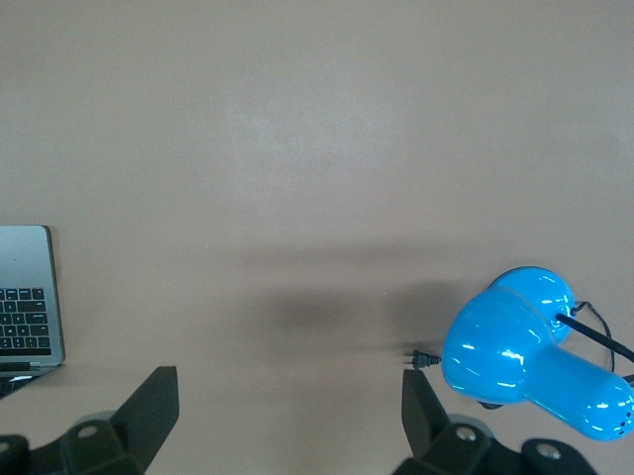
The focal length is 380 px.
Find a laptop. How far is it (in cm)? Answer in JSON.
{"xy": [26, 297], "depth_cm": 55.4}
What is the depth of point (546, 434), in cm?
60.4
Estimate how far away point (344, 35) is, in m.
0.517
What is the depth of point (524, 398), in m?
0.331
